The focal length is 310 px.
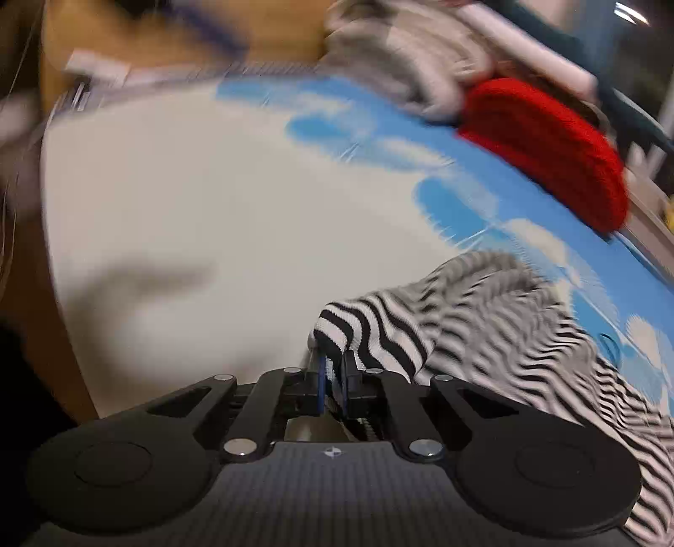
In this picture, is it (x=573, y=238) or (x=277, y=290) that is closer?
(x=277, y=290)

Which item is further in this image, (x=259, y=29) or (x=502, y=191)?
(x=259, y=29)

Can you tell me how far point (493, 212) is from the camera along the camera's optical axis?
1.723 ft

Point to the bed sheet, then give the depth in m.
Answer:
[211, 189], 0.370 m

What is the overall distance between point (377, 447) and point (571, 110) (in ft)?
3.391

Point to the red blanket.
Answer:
(548, 147)

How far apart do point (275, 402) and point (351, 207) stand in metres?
0.360

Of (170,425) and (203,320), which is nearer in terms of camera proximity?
(170,425)

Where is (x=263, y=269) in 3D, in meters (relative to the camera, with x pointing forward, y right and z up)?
(0.297, -0.068, 0.014)

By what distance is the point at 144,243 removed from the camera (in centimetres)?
28.4

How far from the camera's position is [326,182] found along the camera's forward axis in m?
0.438

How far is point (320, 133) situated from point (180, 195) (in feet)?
1.110

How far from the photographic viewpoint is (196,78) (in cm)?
73.3

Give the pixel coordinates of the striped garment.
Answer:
[506,320]

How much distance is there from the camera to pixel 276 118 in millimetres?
588

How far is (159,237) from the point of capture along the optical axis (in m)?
0.294

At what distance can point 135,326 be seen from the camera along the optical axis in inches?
8.74

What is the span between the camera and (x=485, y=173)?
0.672 metres

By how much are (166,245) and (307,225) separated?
16.0 cm

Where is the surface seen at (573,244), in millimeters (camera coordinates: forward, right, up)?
(558, 537, 89)
